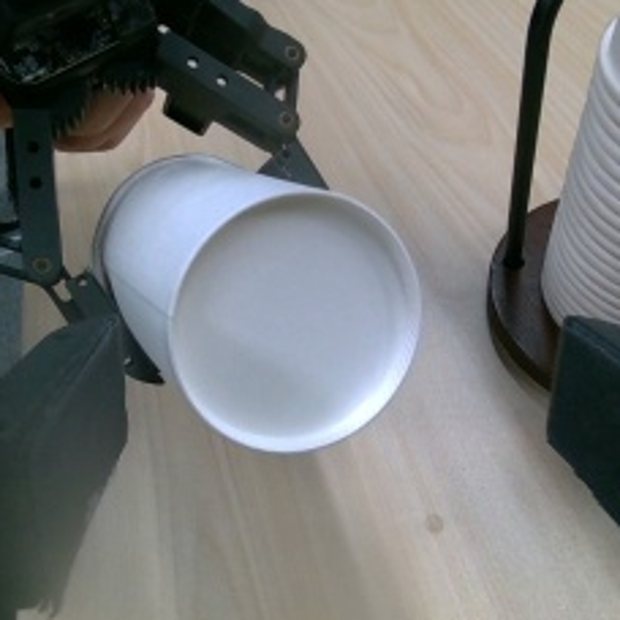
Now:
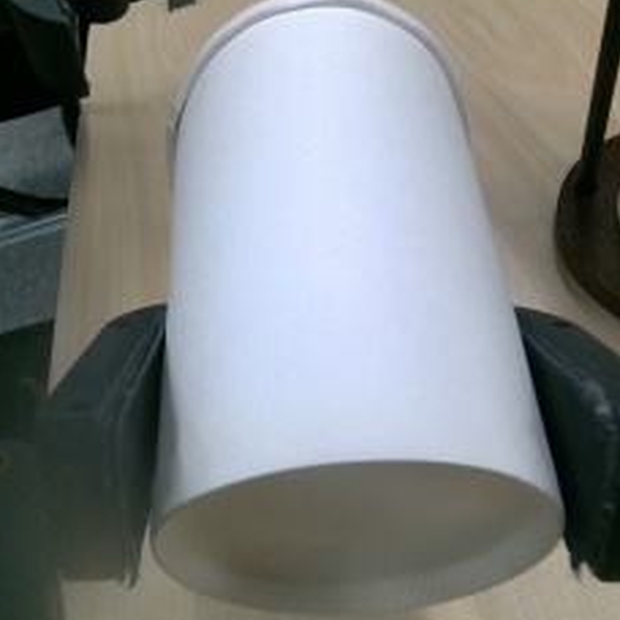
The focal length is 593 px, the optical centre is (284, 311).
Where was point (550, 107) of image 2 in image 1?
[479, 172]
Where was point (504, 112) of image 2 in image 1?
[437, 178]
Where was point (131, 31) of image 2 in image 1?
hidden
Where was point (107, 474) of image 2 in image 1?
on the gripper
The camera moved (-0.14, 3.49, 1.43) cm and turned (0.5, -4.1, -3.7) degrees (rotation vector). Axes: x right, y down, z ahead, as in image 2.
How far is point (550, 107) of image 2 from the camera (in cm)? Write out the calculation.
Same point in image 1: (479, 172)
Lens distortion: small
Corrected for the turn = (479, 172) rotated by (-0.5, 4.1, 3.7) degrees = (536, 188)
Disparity in y = 188 − 107 = 81 px
Pixels from centre = 188 − 311 = -123 px
Depth = (focal length × move down − pixels from centre × move ahead) / disparity = (593 × 3.49 − (-123) × 1.43) / 81 = (2069.57 − (-175.89)) / 81 = 2245.46 / 81 = 27.7 cm
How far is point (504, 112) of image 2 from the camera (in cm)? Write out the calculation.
Same point in image 1: (437, 178)
Lens distortion: small
Corrected for the turn = (437, 178) rotated by (-0.5, 4.1, 3.7) degrees = (491, 192)
Disparity in y = 192 − 112 = 80 px
Pixels from centre = 192 − 311 = -119 px
Depth = (focal length × move down − pixels from centre × move ahead) / disparity = (593 × 3.49 − (-119) × 1.43) / 80 = (2069.57 − (-170.17)) / 80 = 2239.74 / 80 = 28.0 cm
